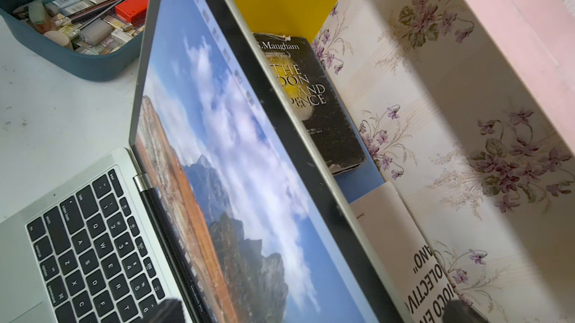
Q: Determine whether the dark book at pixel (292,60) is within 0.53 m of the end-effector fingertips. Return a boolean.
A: true
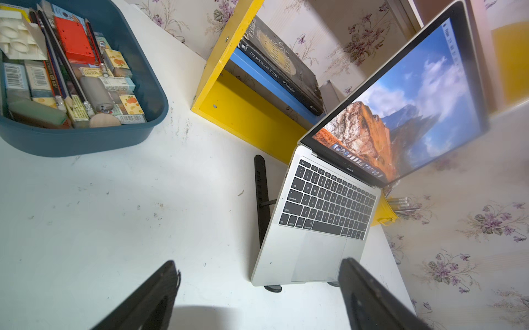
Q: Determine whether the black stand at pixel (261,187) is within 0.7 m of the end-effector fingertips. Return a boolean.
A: true
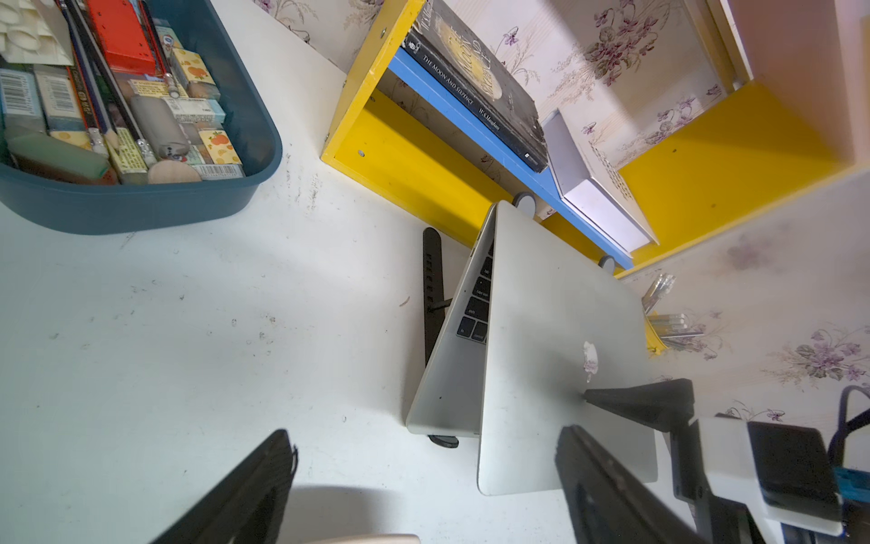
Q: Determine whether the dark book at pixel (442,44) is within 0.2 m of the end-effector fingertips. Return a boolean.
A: false
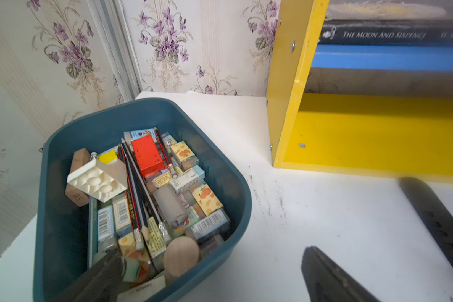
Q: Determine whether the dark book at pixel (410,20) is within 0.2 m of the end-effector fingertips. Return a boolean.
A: false
